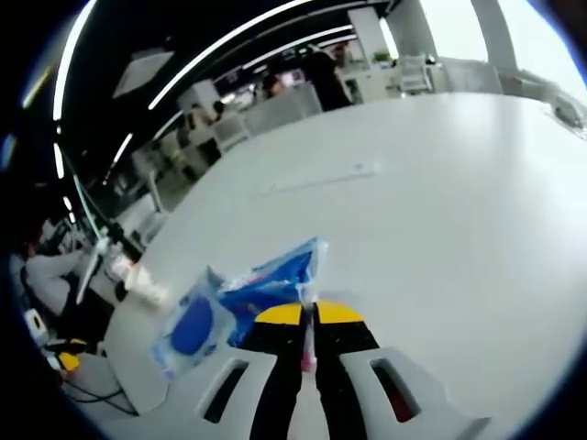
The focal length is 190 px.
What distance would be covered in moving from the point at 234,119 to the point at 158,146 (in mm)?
2529

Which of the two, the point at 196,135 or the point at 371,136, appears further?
the point at 196,135

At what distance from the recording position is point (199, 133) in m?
2.744

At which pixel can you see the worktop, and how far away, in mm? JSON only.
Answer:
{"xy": [441, 183], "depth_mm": 250}

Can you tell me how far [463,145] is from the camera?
0.292m

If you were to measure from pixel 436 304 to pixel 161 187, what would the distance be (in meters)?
4.877

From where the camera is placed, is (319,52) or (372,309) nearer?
(372,309)

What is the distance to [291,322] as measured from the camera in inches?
3.12

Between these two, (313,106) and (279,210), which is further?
(313,106)

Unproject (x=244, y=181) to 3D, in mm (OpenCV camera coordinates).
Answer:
(-172, -101, 551)

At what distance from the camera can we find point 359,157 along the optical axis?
40.0cm

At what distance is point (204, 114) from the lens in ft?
8.613

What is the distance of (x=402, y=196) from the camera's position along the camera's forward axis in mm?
268

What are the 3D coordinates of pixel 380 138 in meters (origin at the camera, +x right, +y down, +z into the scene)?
(0.192, -0.190, 0.431)

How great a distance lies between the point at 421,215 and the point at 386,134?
0.301 meters

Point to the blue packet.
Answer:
(271, 279)

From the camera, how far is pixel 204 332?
205mm

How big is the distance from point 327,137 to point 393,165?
0.282m

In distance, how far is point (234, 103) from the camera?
2.956 metres
